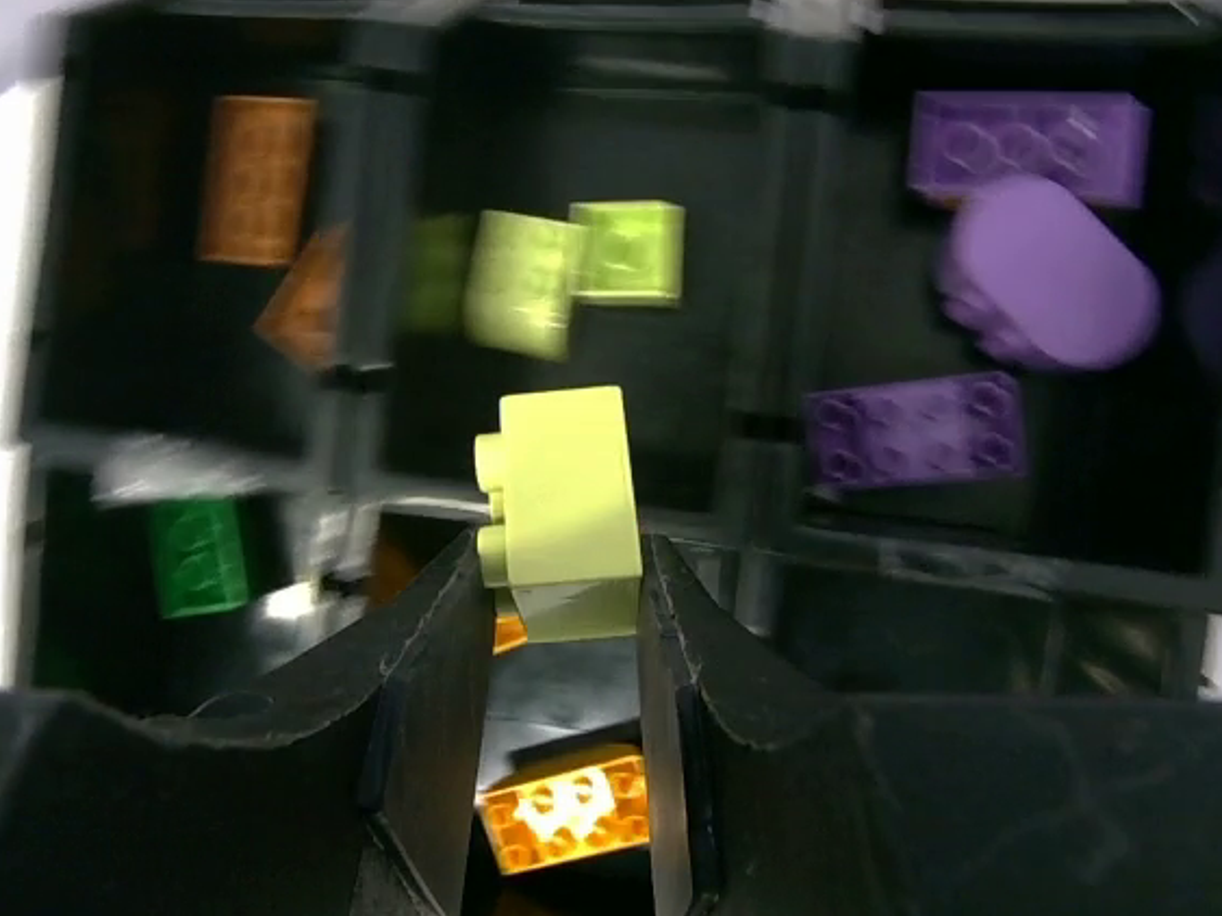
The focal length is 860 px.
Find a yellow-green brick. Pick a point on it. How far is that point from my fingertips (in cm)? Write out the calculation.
Where the fingertips would meet: at (565, 553), depth: about 14.9 cm
Yellow-green brick: at (563, 500), depth: about 13.6 cm
Ahead = object depth - fingertip depth = 13.6 - 14.9 = -1.3 cm
Right of the fingertips: about 0.0 cm
Down from the fingertips: about -1.0 cm
Straight-line distance = sqrt(ahead^2 + right^2 + down^2) = sqrt((-1.3)^2 + 0.0^2 + (-1.0)^2) = 1.6 cm
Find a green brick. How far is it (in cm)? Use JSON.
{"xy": [207, 556], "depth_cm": 32.8}
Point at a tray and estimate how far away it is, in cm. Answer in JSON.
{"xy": [602, 7], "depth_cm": 27.4}
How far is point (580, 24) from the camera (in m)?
0.273
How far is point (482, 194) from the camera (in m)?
0.306
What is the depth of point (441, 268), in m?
0.279
